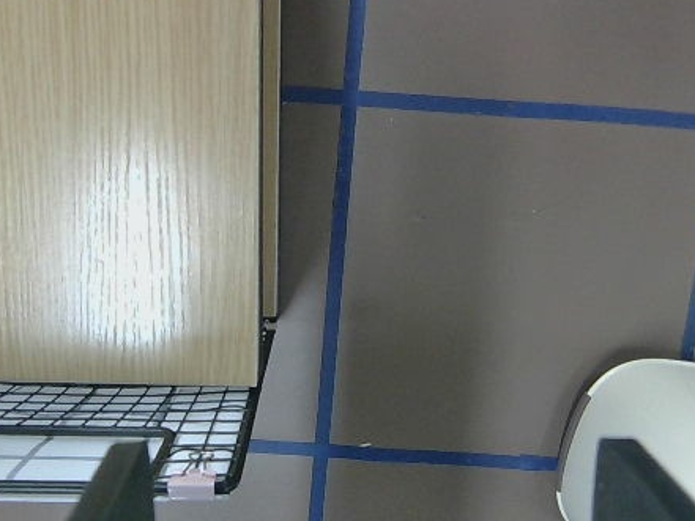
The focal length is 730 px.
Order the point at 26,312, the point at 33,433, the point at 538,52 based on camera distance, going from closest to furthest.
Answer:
the point at 33,433, the point at 26,312, the point at 538,52

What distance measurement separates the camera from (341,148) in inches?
18.57

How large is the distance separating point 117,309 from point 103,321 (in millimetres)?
11

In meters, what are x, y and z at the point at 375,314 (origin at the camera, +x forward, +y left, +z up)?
(0.485, -0.019, -0.036)

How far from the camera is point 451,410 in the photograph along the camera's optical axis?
494 millimetres

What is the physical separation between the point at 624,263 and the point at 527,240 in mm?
67

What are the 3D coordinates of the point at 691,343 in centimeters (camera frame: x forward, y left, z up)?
(49.5, -22.8, -5.6)

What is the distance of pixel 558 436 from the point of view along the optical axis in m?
0.498

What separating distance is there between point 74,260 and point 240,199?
9.6 cm

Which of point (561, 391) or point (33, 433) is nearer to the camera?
point (33, 433)

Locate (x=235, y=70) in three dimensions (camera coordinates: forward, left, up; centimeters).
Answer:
(39.5, 6.1, 10.3)

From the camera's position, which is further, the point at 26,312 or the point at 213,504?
the point at 213,504

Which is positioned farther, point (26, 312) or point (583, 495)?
point (583, 495)

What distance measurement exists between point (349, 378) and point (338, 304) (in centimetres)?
5.1

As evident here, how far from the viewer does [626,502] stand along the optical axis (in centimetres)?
12.9

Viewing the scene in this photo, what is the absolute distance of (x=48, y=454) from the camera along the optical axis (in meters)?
0.335

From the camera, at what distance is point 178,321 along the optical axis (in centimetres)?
40.3

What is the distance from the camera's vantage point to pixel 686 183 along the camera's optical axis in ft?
1.594

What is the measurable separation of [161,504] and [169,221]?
8.34 inches

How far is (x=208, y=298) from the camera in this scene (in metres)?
0.405

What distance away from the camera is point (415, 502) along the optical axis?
49.9 cm

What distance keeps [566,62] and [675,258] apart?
148 millimetres

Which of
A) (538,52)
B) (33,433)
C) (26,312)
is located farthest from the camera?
(538,52)
